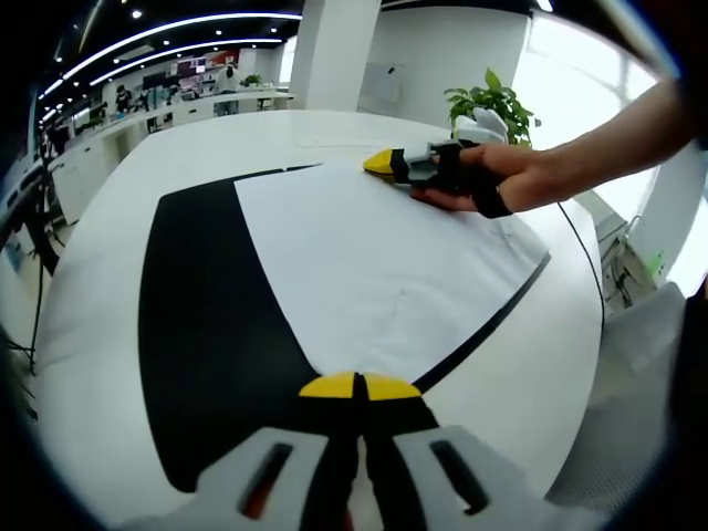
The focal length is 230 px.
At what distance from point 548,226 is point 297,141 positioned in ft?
1.938

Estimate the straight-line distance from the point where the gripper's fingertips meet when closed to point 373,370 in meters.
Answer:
0.012

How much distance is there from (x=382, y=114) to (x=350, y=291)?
3.502 m

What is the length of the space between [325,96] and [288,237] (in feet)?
9.416

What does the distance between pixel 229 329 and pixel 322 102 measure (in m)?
2.954

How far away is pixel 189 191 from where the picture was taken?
23.5cm

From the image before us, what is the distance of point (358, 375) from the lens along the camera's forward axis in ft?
0.389

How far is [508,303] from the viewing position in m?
0.191

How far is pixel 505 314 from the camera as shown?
0.180 meters

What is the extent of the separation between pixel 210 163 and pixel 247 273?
0.281 metres

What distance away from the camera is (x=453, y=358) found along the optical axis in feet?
0.463

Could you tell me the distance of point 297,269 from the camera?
17.3 cm

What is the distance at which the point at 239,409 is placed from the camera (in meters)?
0.095

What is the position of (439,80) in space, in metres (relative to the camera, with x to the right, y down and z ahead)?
(0.989, -2.218, 2.002)

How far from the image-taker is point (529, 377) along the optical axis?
0.133 meters

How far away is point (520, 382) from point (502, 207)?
16.2cm

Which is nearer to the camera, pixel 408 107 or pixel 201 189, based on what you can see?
pixel 201 189

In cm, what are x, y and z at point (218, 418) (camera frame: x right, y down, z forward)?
(-7.4, 8.2, 8.8)

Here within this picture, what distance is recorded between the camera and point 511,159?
172 mm

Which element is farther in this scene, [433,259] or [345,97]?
[345,97]

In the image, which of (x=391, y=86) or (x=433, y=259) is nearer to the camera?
(x=433, y=259)

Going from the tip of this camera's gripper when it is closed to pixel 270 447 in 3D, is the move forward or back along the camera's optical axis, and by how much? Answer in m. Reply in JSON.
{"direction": "back", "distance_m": 0.065}

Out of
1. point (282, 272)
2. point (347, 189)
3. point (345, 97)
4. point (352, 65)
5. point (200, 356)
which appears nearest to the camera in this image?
point (200, 356)

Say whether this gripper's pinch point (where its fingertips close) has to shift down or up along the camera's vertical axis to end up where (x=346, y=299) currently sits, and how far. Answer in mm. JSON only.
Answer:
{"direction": "up", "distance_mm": 35}

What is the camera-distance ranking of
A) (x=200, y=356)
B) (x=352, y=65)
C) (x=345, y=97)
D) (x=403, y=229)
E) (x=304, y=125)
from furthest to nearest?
(x=345, y=97)
(x=352, y=65)
(x=304, y=125)
(x=403, y=229)
(x=200, y=356)

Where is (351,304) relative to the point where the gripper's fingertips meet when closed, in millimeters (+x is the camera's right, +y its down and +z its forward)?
(-7, -32, 41)

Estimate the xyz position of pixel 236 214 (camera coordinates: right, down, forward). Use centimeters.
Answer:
(-12.5, -5.3, 21.4)
